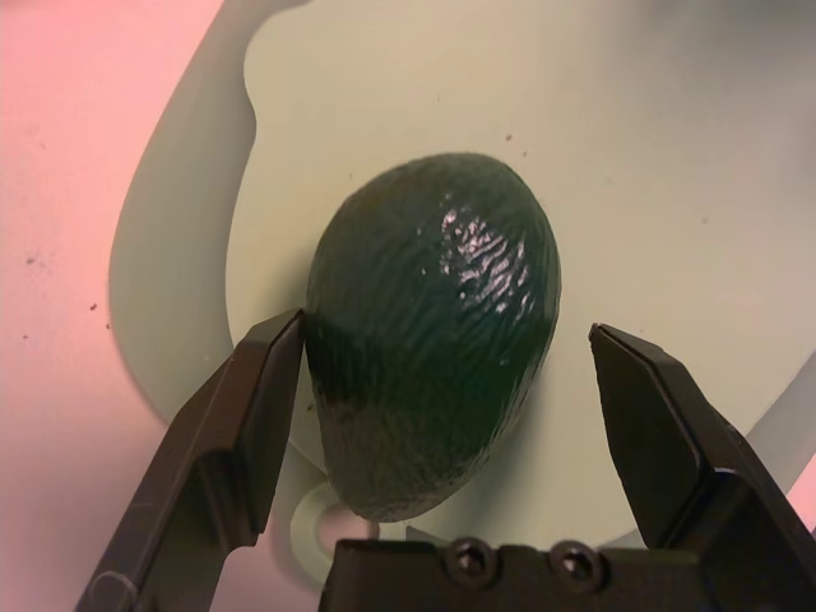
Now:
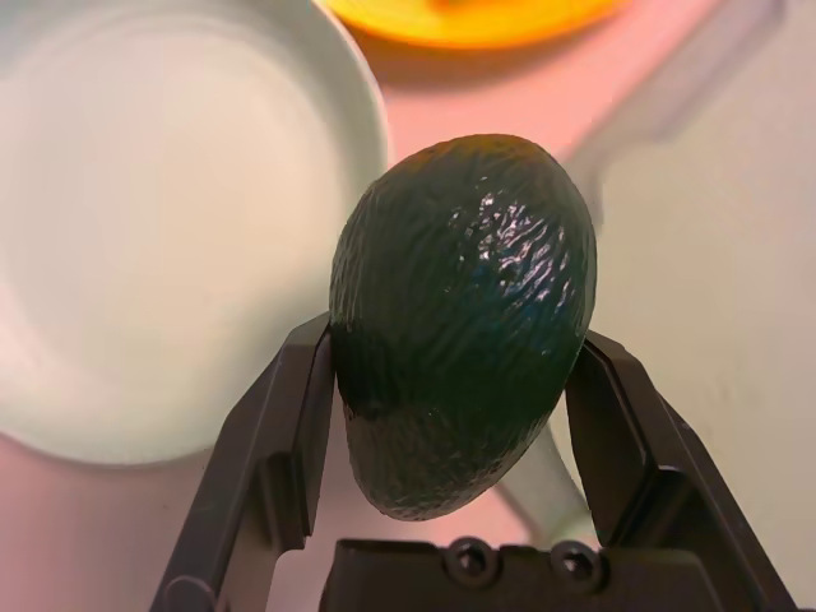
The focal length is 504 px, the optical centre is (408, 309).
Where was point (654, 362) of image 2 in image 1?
hidden
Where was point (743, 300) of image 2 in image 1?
hidden
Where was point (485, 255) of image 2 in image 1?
moved
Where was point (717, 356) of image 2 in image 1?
hidden
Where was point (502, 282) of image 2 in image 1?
moved
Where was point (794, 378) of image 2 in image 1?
hidden
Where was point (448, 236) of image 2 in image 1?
moved
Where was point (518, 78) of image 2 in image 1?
out of view
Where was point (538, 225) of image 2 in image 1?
moved
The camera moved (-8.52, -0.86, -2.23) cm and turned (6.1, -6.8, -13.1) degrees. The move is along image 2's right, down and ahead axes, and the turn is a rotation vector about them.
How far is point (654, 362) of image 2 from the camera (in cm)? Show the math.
Match in image 1: hidden, so can't triangulate
Depth by eye ≈ 18.9 cm
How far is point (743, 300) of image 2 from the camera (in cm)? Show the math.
Match in image 1: hidden, so can't triangulate
Depth by eye ≈ 18.5 cm
